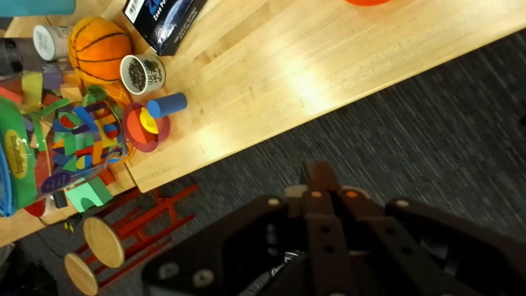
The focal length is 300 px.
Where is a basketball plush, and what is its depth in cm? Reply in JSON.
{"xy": [99, 49], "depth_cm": 61.3}
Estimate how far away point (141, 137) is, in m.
0.70
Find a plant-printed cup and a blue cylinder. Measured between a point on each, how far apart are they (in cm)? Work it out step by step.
Plant-printed cup: at (143, 75), depth ≈ 64.4 cm
Blue cylinder: at (167, 105), depth ≈ 61.4 cm
Difference in the image plane ≈ 9.2 cm
Depth difference = 64.4 - 61.4 = 3.0 cm
Distance = √(difference in the image plane² + depth difference²) = √(9.2² + 3.0²) = 9.7 cm
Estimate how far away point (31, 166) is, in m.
0.57
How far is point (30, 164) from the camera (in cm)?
57.3
